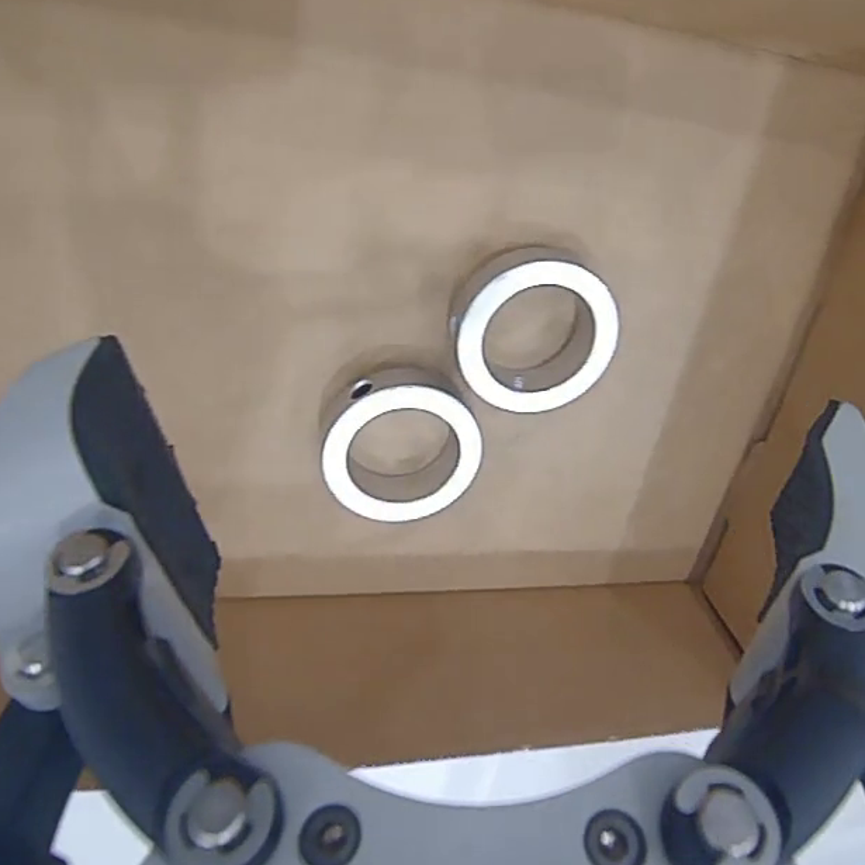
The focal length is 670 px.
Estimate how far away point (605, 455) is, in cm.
24.4
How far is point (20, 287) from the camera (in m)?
0.174
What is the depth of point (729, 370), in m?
0.238
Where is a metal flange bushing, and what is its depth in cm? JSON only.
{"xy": [522, 390], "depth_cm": 20.9}
